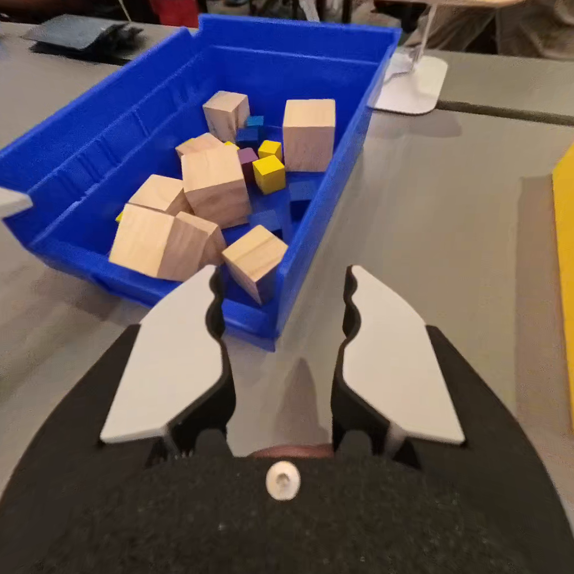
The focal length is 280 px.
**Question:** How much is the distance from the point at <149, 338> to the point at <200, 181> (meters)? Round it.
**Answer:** The Euclidean distance from the point at <149, 338> to the point at <200, 181> measures 0.18 m.

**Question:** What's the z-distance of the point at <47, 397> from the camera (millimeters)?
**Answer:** The camera sees the point at <47, 397> at a depth of 198 mm.

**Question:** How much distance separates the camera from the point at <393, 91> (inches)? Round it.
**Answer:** From where the picture was taken, the point at <393, 91> is about 15 in away.

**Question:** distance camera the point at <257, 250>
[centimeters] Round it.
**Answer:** The z-distance from the camera to the point at <257, 250> is 21 cm.

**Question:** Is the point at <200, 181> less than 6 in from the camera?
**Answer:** No

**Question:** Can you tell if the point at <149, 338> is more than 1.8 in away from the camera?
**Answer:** Yes

